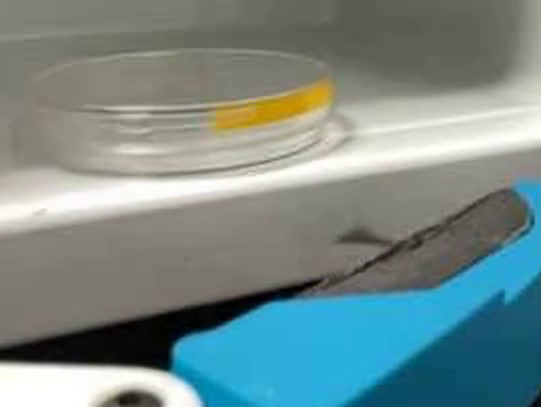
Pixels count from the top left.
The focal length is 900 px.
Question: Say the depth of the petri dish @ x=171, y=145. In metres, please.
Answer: ~0.235 metres

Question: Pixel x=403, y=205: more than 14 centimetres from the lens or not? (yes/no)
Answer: Yes

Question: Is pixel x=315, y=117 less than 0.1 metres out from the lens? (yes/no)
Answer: No

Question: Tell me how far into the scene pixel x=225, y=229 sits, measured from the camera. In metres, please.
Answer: ~0.233 metres

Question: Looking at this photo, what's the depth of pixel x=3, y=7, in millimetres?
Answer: ~431 millimetres

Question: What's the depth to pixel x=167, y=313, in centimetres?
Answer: ~23.9 centimetres

